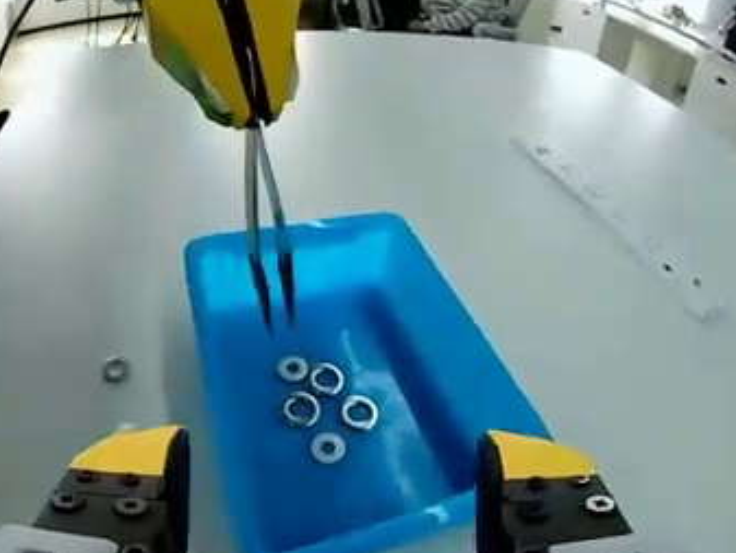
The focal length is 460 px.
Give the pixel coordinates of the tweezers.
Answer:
[254, 215]

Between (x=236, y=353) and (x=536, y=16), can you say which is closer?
(x=236, y=353)

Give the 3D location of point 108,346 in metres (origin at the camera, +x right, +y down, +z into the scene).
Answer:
(-0.143, 0.042, 0.227)

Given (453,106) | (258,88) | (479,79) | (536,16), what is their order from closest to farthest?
(258,88), (453,106), (479,79), (536,16)

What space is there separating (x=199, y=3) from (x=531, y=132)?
48.8 cm

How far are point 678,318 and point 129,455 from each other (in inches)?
14.39

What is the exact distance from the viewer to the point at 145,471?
83 millimetres

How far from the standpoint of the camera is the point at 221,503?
179mm

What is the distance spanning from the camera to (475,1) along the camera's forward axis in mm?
1924

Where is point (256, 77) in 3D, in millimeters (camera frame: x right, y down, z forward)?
(-31, -56, 119)

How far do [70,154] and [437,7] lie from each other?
229.9 cm

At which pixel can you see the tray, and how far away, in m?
(291, 536), 0.172 m

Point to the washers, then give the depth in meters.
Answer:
(300, 409), 0.218 meters

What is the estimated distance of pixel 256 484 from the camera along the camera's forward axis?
187mm

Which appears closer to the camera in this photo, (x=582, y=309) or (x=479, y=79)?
(x=582, y=309)

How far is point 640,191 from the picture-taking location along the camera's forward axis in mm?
448

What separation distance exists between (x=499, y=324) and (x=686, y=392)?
0.477 feet

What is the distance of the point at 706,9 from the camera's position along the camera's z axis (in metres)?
3.674

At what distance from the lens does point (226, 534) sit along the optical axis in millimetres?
169

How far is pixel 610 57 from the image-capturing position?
2620 mm
